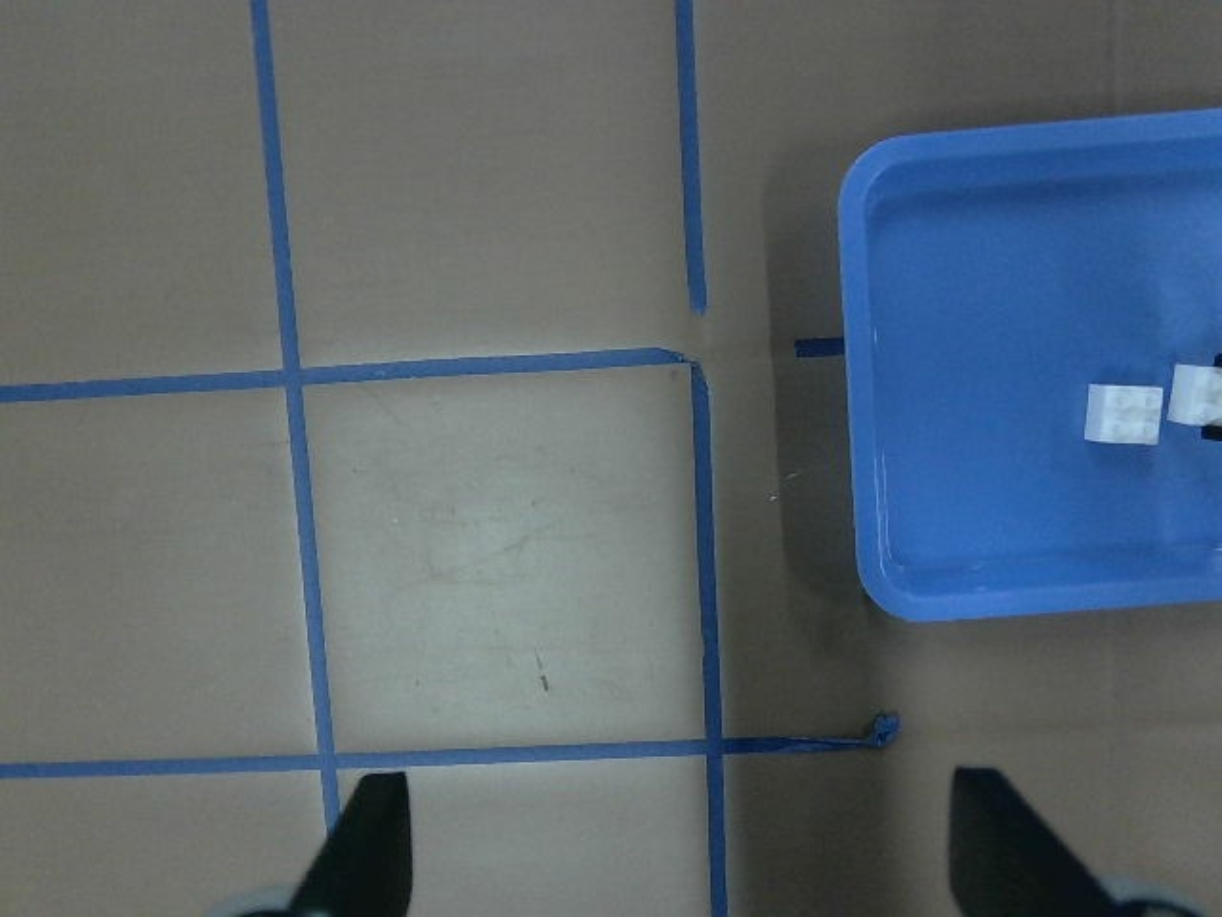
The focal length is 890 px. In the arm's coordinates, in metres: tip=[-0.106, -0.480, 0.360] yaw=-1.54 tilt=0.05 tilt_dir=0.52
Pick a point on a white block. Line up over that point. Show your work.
White block: at (1121, 411)
Going straight down, the gripper lands at: (656, 514)
Error right in the image: about 0.261 m
Error up in the image: about 0.056 m
Image right, in the arm's axes = (cos(yaw), sin(yaw)) = (cos(-1.54), sin(-1.54)) = (0.031, -1.000)
Image up, in the arm's axes = (-sin(yaw), cos(yaw)) = (1.000, 0.031)
Move = error right * image right + error up * image up = 0.261 * (0.031, -1.000) + 0.056 * (1.000, 0.031) = (0.064, -0.259) m
Target = tip + move = (-0.106, -0.480) + (0.064, -0.259) = (-0.042, -0.739) m
Length of the move = sqrt(0.064^2 + (-0.259)^2) = 0.267 m
Lined up before the move (within 0.02 m)? 0.267 >= 0.02, so no
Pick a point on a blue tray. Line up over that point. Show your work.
Blue tray: at (1037, 262)
Going straight down, the gripper lands at: (656, 514)
Error right in the image: about 0.220 m
Error up in the image: about 0.141 m
Image right, in the arm's axes = (cos(yaw), sin(yaw)) = (cos(-1.54), sin(-1.54)) = (0.031, -1.000)
Image up, in the arm's axes = (-sin(yaw), cos(yaw)) = (1.000, 0.031)
Move = error right * image right + error up * image up = 0.220 * (0.031, -1.000) + 0.141 * (1.000, 0.031) = (0.148, -0.216) m
Target = tip + move = (-0.106, -0.480) + (0.148, -0.216) = (0.042, -0.696) m
Length of the move = sqrt(0.148^2 + (-0.216)^2) = 0.262 m
Lined up before the move (within 0.02 m)? 0.262 >= 0.02, so no
